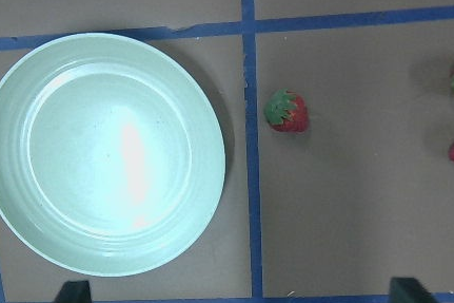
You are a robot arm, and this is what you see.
In a left-right flipped copy of this image, is the strawberry seen at (284, 111) to the right or left of the gripper?
Options: right | left
left
After a pan to centre the plate seen at (102, 145) that goes twice as far as needed, on which side of centre does the plate seen at (102, 145) end up, right or left?
Options: left | right
right
Turned upside down, would this picture show the strawberry seen at (284, 111) on the gripper's right?
Options: yes | no
no
